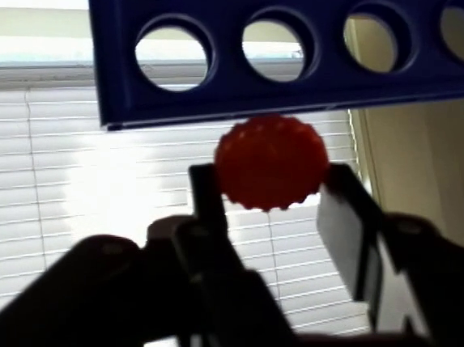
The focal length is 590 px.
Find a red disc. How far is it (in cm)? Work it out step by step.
Location: (271, 151)
Opposite edges: (216, 171), (326, 153)
Size in pixels = √((326 − 216)² + (171 − 153)²) = 111 px
Physical size ≈ 2.9 cm
Depth = focal length × physical size / size in pixels = 590 × 2.9 / 111 = 15.4 cm
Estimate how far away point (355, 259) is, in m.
0.14
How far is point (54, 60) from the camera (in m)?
0.80
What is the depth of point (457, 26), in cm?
21.7
